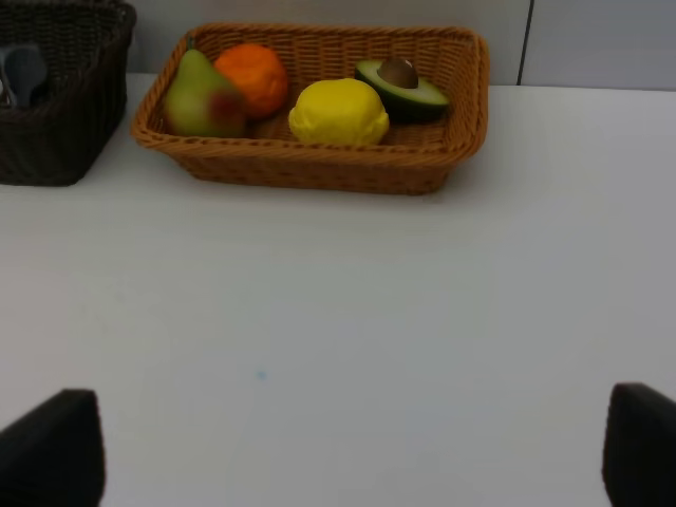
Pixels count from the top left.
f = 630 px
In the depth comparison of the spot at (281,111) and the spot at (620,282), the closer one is the spot at (620,282).
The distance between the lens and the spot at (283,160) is 520 mm.
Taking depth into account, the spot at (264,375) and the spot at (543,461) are 185 mm apart.
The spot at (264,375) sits 437 mm from the camera.
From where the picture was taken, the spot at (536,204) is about 537 mm away.
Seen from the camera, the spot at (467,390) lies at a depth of 419 mm.
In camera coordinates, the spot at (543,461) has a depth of 382 mm.
